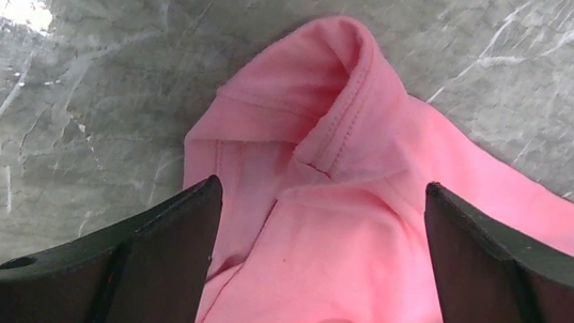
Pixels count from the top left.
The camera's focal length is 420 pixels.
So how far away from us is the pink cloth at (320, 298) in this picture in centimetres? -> Approximately 24.0 centimeters
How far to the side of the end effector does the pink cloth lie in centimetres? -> Left by 0.5 centimeters
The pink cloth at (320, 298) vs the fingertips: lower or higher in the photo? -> Lower
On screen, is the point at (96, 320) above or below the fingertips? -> Below
